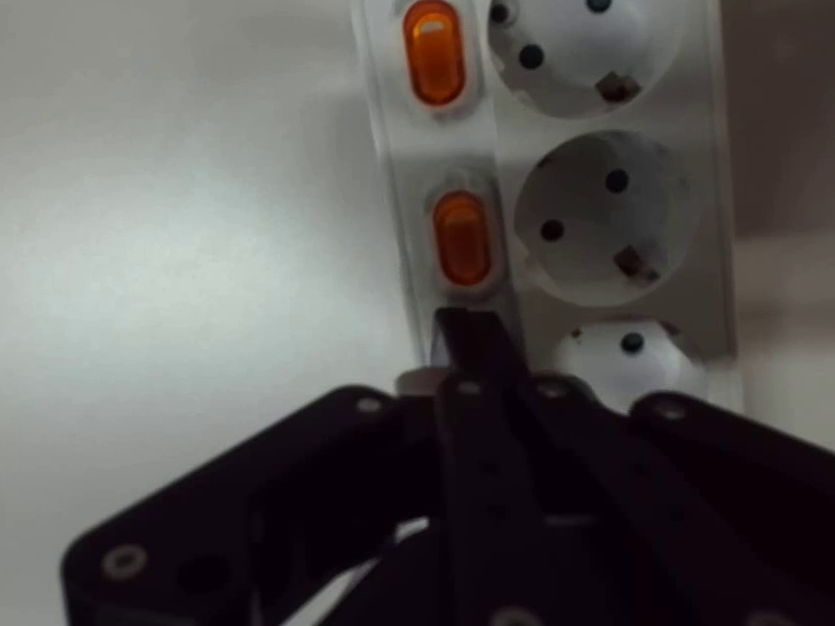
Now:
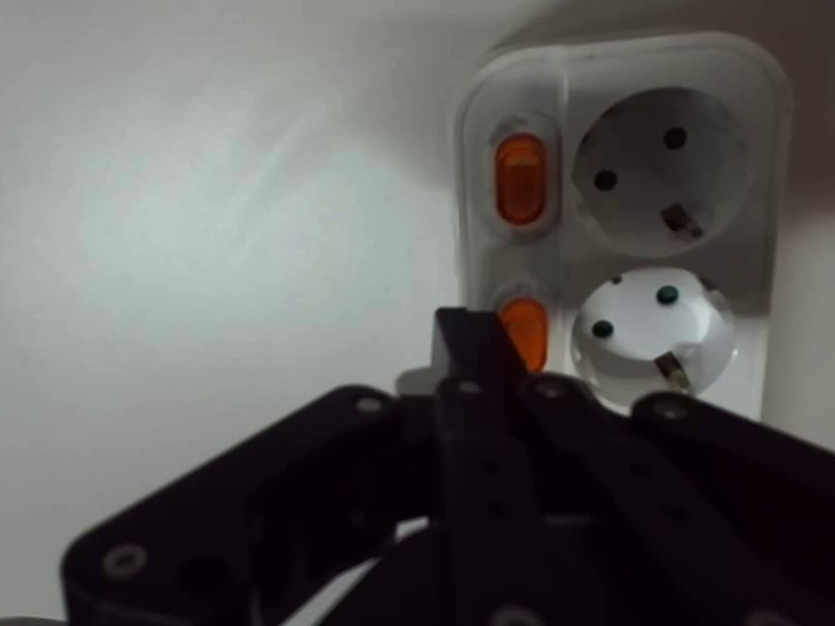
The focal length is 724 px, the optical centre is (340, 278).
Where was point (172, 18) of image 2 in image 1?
out of view
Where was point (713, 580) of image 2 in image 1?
on the gripper
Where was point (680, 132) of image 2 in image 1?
moved
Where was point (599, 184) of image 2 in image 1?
moved
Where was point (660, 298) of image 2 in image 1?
moved
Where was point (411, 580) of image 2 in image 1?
on the gripper
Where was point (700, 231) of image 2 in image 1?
moved
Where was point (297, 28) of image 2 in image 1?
out of view
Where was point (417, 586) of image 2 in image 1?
on the gripper
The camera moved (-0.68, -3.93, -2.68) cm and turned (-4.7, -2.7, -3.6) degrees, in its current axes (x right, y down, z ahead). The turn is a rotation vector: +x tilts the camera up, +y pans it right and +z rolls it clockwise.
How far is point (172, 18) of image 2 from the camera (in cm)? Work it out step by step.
In image 1: out of view, so can't triangulate
Estimated depth: about 21.0 cm
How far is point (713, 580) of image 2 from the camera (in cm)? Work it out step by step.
In image 1: it moves with the camera, so can't triangulate
Estimated depth: about 7.5 cm
